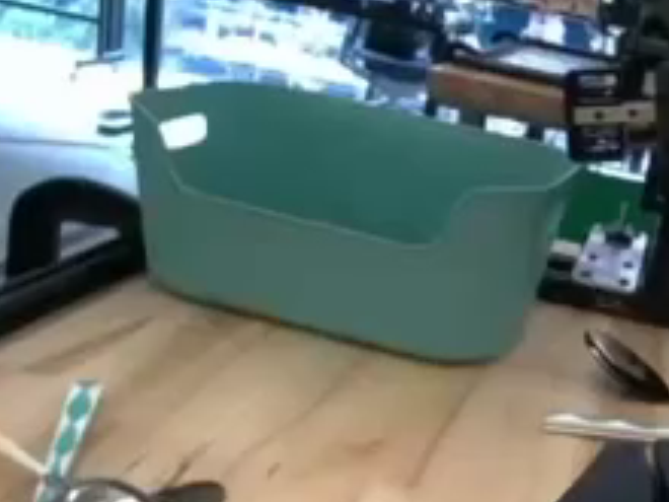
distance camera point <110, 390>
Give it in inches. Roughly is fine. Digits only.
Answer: 21
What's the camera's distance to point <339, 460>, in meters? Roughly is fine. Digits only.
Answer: 0.48
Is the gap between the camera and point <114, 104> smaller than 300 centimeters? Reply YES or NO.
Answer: NO
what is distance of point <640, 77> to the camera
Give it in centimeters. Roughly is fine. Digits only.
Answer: 58
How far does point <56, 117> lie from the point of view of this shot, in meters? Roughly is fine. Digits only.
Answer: 4.69
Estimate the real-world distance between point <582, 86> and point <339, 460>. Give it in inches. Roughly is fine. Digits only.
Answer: 11
